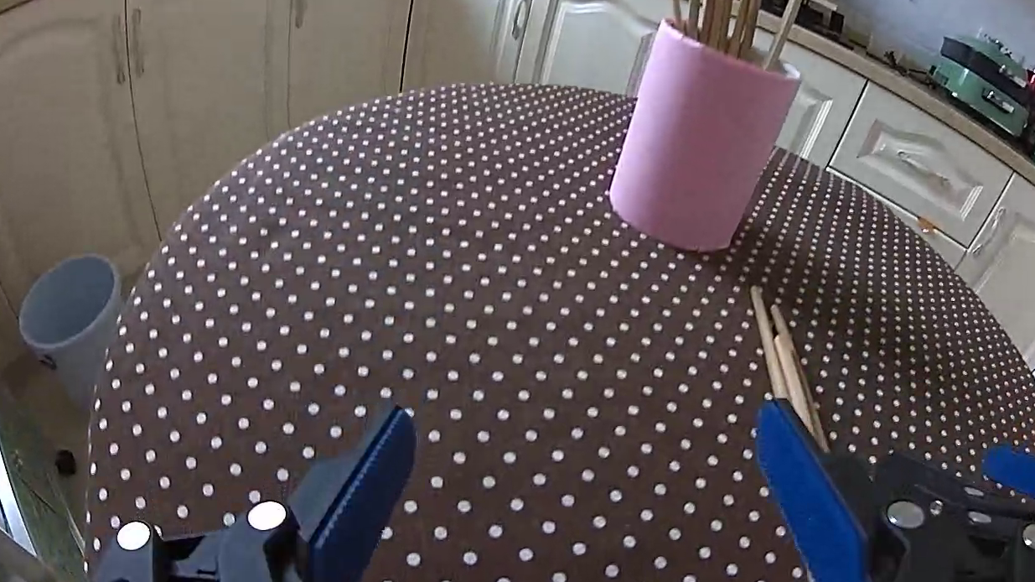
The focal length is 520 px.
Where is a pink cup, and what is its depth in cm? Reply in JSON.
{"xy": [706, 122], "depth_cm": 24.1}
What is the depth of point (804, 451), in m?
0.10
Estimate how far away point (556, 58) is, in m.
1.22
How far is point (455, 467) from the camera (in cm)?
15.3
